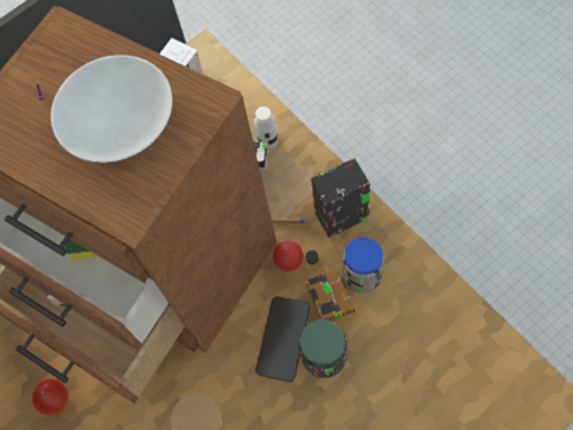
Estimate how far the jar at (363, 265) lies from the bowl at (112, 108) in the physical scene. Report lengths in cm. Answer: 56 cm.
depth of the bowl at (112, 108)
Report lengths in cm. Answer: 109 cm.
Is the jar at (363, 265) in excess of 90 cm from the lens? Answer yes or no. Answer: Yes.
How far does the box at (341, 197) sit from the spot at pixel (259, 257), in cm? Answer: 21 cm.
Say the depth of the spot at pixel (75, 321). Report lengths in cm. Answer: 139 cm.
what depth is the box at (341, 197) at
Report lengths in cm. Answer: 144 cm.
